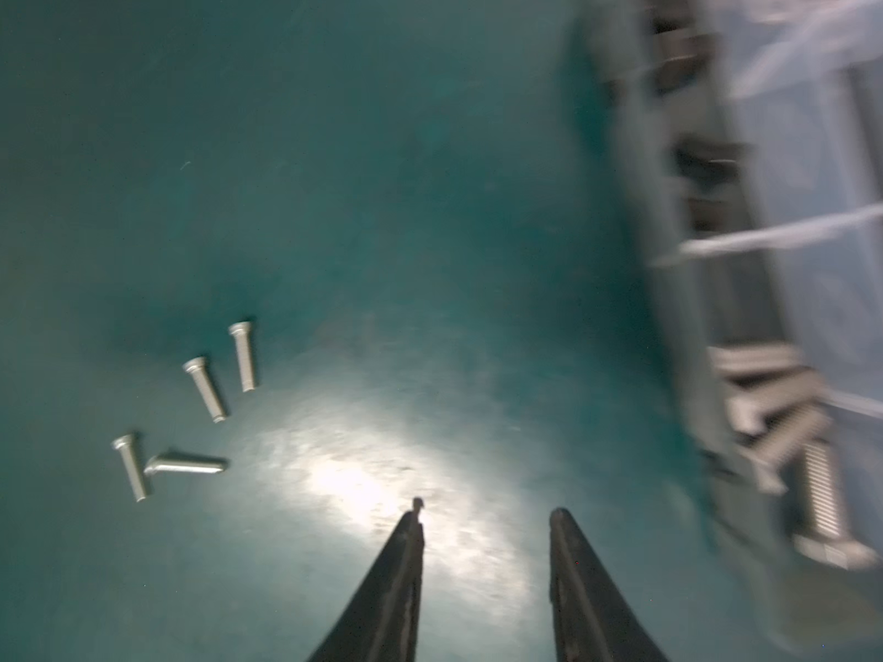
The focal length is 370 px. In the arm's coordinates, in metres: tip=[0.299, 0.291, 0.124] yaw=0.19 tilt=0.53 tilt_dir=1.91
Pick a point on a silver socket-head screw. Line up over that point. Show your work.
Silver socket-head screw: pixel (826, 543)
Spot straight below the gripper: (493, 431)
Error right in the image ≈ 0.153 m
Error up in the image ≈ -0.042 m
Image right, in the arm's axes = (cos(yaw), sin(yaw)) = (cos(0.19), sin(0.19)) = (0.982, 0.189)
Image up, in the arm's axes = (-sin(yaw), cos(yaw)) = (-0.189, 0.982)
Move = error right * image right + error up * image up = 0.153 * (0.982, 0.189) + (-0.042) * (-0.189, 0.982) = (0.158, -0.012) m
Target = tip + move = (0.299, 0.291) + (0.158, -0.012) = (0.457, 0.279) m
Distance to move = sqrt(0.158^2 + (-0.012)^2) = 0.158 m
Lined up already (within 0.02 m)? 0.158 >= 0.02, so no
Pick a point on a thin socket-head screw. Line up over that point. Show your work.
Thin socket-head screw: pixel (197, 366)
Spot straight below the gripper: (493, 431)
Error right in the image ≈ -0.170 m
Error up in the image ≈ 0.035 m
Image right, in the arm's axes = (cos(yaw), sin(yaw)) = (cos(0.19), sin(0.19)) = (0.982, 0.189)
Image up, in the arm's axes = (-sin(yaw), cos(yaw)) = (-0.189, 0.982)
Move = error right * image right + error up * image up = -0.170 * (0.982, 0.189) + 0.035 * (-0.189, 0.982) = (-0.174, 0.002) m
Target = tip + move = (0.299, 0.291) + (-0.174, 0.002) = (0.125, 0.293) m
Distance to move = sqrt((-0.174)^2 + 0.002^2) = 0.174 m
Lined up already (within 0.02 m)? 0.174 >= 0.02, so no
